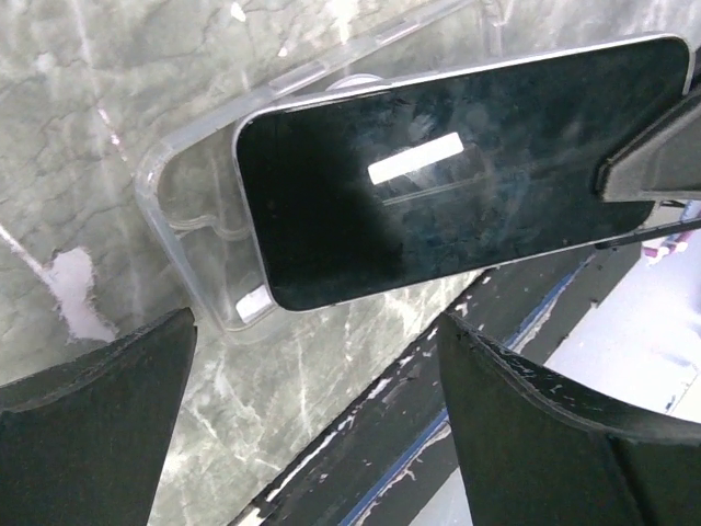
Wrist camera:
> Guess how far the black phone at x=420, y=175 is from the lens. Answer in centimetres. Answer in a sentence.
The camera sees the black phone at x=420, y=175 at a depth of 14.8 centimetres.
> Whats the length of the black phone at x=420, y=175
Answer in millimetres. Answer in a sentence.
The span of the black phone at x=420, y=175 along its longest direction is 136 millimetres.
